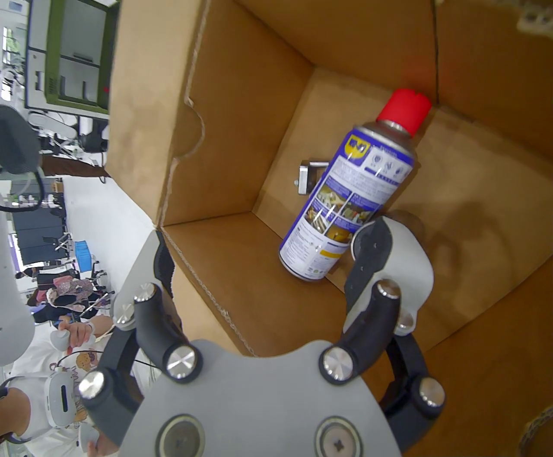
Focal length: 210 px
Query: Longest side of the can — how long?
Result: Tip to tip, the can measures about 8.0 inches.
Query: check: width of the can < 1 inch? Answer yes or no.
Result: No
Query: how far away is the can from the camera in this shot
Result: The can appears at a camera distance of 7.1 inches.
